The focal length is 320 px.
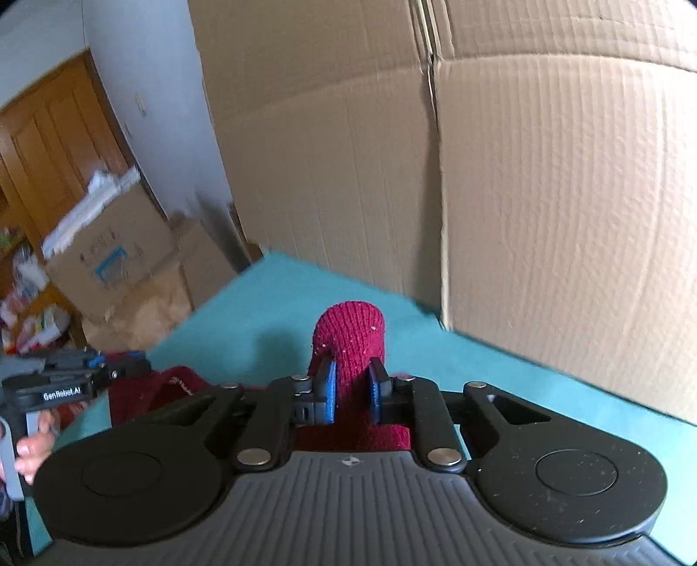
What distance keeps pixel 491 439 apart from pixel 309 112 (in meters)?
0.295

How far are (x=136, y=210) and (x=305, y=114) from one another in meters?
0.697

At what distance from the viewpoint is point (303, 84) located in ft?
0.820

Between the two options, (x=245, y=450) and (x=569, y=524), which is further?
(x=245, y=450)

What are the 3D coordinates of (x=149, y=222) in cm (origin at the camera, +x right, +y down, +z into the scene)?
(-54.3, -20.4, 74.3)

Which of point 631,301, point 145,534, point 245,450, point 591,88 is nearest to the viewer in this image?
point 145,534

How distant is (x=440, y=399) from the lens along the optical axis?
0.276 feet

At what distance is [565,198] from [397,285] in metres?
0.187

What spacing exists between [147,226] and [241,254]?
0.326m

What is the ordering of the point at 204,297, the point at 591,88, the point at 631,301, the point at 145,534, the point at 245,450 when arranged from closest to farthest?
1. the point at 145,534
2. the point at 245,450
3. the point at 591,88
4. the point at 631,301
5. the point at 204,297

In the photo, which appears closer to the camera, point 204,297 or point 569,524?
point 569,524

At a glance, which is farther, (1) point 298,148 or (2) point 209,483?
(1) point 298,148

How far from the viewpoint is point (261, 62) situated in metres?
0.274

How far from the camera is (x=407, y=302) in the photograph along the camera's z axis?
0.313 meters

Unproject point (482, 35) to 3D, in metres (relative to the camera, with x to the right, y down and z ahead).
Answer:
(0.072, -0.142, 0.123)

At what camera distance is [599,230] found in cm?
13.7

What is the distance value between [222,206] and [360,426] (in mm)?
916

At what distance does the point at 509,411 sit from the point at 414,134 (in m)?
0.184

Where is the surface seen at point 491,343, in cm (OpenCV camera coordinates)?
(11.2, 3.6, 24.2)

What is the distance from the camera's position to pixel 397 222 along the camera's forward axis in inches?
10.26

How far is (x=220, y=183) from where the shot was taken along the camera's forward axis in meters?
0.813

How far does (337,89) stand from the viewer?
225 millimetres

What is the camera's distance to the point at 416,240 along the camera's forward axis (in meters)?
0.258
